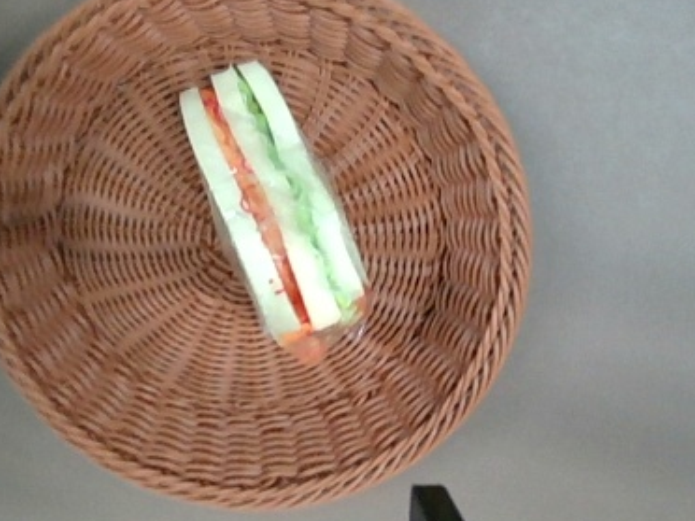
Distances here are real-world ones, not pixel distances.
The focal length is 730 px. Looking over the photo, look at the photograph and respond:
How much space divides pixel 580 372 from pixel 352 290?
0.665 feet

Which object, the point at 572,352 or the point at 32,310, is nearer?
the point at 32,310

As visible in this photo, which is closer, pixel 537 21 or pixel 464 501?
pixel 537 21

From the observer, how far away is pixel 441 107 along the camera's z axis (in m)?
0.36

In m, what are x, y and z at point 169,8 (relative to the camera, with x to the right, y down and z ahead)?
(-0.085, -0.121, 0.340)

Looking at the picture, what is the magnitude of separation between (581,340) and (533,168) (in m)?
0.11

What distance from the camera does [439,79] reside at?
337 mm

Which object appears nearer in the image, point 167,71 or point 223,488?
point 167,71

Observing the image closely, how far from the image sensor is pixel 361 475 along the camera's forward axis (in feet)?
1.31

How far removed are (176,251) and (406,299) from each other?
13.3cm

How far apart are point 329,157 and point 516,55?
0.376 ft

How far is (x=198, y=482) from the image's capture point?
16.11 inches

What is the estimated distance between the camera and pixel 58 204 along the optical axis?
0.40 m

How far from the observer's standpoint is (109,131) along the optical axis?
1.268ft

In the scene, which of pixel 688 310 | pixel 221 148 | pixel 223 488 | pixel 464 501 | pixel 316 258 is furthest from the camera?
pixel 464 501

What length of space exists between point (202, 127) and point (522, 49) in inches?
6.95

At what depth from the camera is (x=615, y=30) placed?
1.286 ft

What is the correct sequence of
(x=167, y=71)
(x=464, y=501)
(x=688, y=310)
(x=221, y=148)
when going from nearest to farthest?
(x=221, y=148)
(x=167, y=71)
(x=688, y=310)
(x=464, y=501)

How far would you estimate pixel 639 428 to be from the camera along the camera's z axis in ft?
1.51

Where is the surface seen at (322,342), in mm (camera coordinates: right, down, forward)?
(-12, 39, 343)

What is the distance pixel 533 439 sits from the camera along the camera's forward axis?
462mm

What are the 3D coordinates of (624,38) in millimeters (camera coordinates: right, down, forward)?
(146, -118, 393)

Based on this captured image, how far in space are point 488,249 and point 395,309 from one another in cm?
6.9
